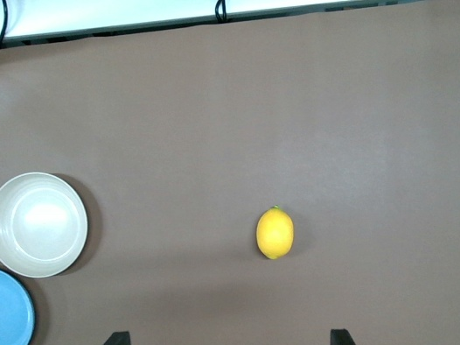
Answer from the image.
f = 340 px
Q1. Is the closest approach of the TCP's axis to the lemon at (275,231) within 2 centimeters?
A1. no

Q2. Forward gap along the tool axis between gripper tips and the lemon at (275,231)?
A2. Approximately 40 centimeters.

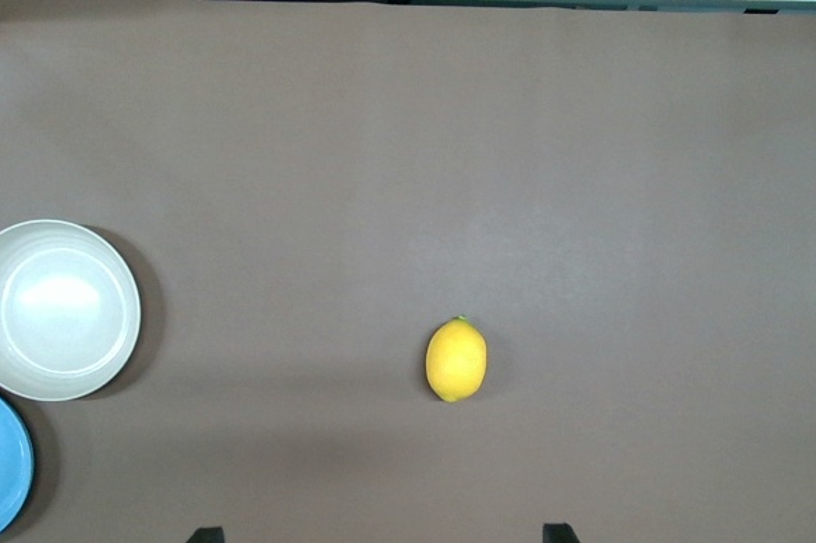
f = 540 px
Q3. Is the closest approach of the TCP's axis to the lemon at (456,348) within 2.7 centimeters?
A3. no

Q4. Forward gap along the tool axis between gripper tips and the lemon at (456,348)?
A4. Approximately 40 centimeters.

